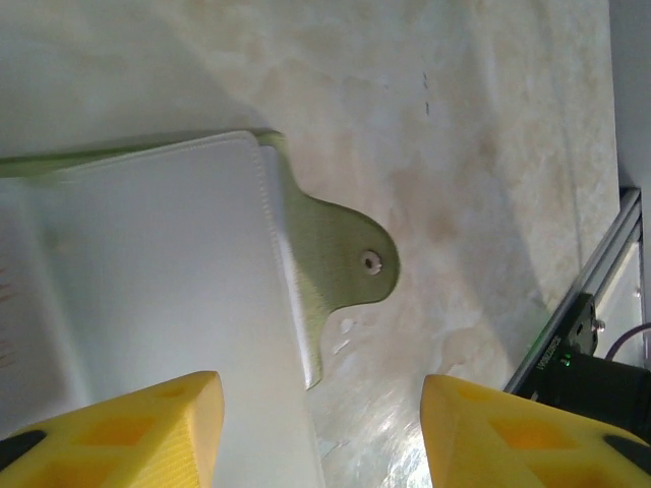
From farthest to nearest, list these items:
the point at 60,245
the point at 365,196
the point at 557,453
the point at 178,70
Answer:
the point at 365,196 → the point at 178,70 → the point at 60,245 → the point at 557,453

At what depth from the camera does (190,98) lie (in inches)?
5.11

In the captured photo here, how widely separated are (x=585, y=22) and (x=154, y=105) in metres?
0.391

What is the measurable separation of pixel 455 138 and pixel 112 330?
201 millimetres

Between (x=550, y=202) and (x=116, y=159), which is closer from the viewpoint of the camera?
(x=116, y=159)

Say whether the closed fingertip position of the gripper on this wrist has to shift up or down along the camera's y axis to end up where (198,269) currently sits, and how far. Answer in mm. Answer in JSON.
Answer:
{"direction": "up", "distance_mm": 27}

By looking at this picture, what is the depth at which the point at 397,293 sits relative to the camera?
207mm

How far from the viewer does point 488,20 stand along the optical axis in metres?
0.244

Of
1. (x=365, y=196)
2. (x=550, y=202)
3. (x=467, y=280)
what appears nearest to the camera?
(x=365, y=196)

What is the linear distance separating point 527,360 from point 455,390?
11.43 inches

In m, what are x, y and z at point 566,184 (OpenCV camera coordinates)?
(0.217, -0.055, 0.347)

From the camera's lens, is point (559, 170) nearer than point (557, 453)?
No

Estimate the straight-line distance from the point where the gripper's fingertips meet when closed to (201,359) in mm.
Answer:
53

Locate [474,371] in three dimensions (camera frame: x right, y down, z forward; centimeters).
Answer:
(10.4, 8.3, 26.7)

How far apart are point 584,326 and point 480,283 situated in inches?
7.81

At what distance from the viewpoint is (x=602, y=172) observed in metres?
0.409

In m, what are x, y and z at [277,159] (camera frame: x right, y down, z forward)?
(-0.015, -0.033, 0.148)

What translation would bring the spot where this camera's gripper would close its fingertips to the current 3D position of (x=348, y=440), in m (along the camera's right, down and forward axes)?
(0.013, 0.059, 0.098)

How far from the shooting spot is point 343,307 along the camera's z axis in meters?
0.182

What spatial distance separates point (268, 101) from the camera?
149mm

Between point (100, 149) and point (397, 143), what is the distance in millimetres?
133

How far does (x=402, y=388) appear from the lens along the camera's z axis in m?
0.216

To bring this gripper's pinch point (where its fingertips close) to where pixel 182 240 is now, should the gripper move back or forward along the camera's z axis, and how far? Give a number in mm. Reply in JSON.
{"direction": "forward", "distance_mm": 29}

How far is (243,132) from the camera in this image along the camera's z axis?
0.462ft

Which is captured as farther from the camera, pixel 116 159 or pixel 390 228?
pixel 390 228

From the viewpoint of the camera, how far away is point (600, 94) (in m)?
0.388
